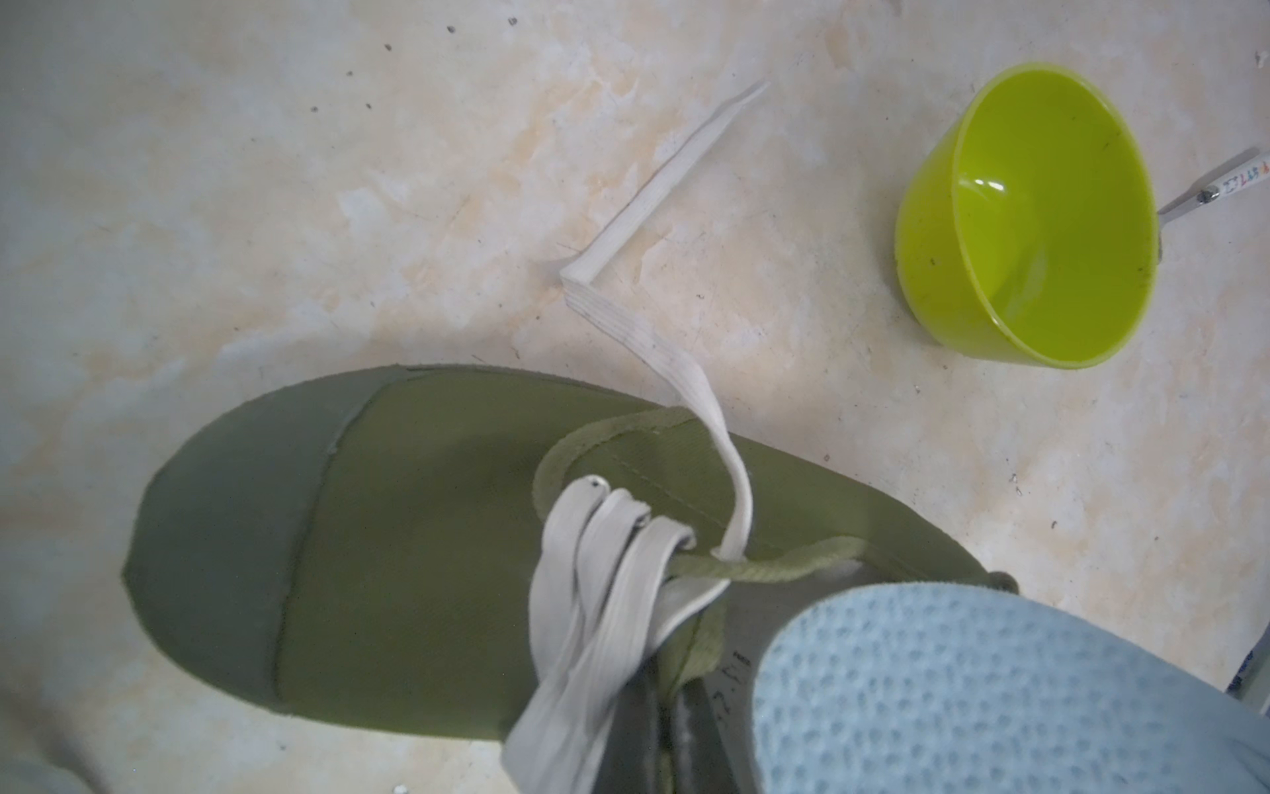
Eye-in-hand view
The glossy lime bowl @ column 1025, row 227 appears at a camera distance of 20.8 cm.
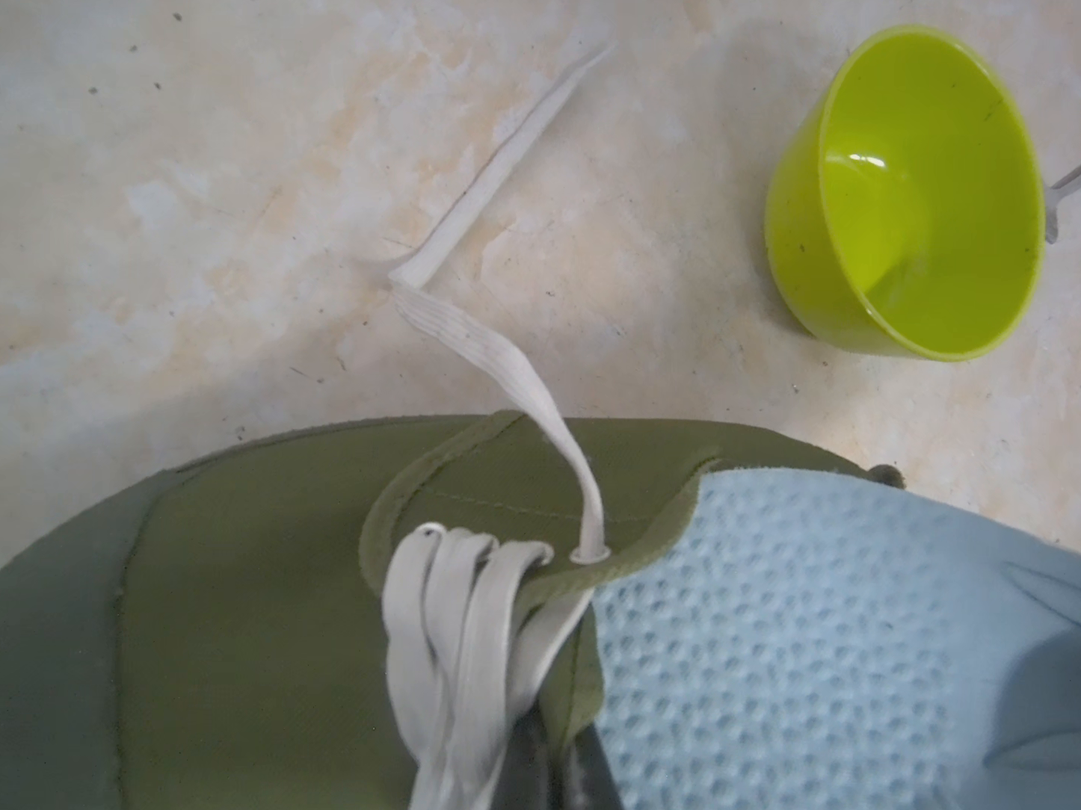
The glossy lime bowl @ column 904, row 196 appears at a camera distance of 21.5 cm.
